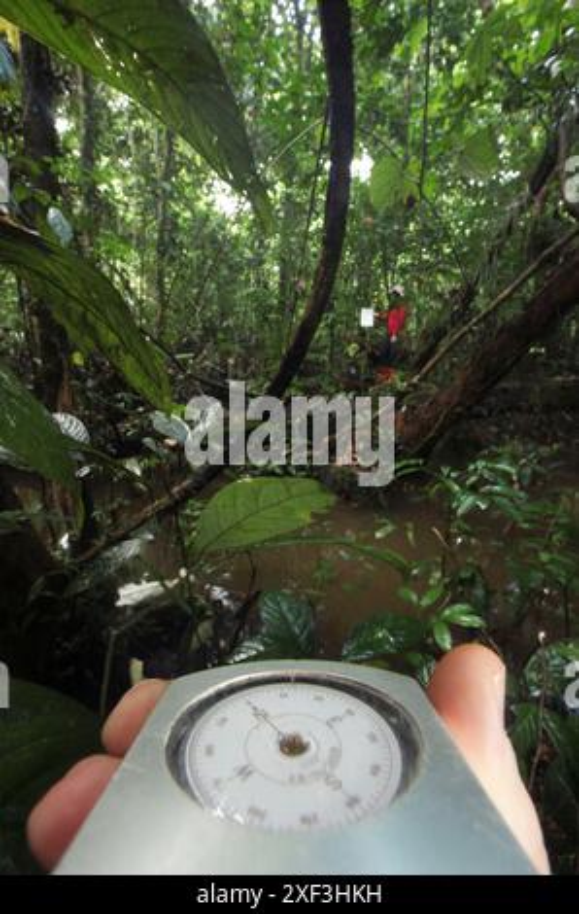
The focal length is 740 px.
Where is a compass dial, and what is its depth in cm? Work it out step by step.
Pixel: (292, 755)
Endpoints: (179, 755), (403, 755)
Apparent size = 403 - 179 = 224 px
Real size ≈ 3.6 cm
Depth = focal length * real size / apparent size = 740 * 3.6 / 224 = 11.9 cm
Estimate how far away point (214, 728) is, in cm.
12.5
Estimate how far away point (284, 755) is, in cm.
11.8
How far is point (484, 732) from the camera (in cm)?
12.6
